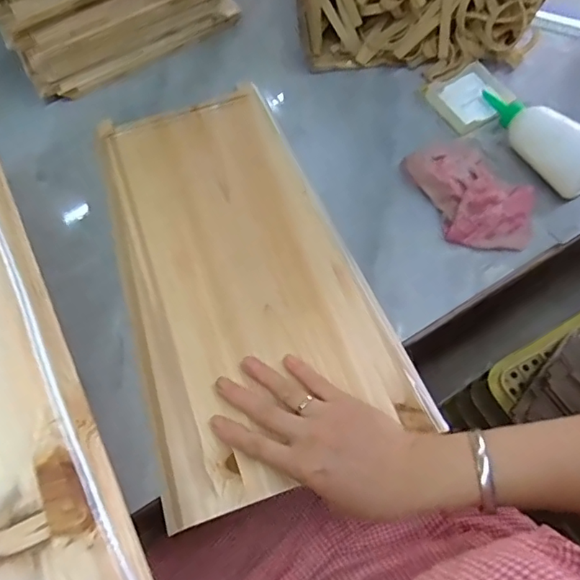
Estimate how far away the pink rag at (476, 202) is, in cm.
54.1
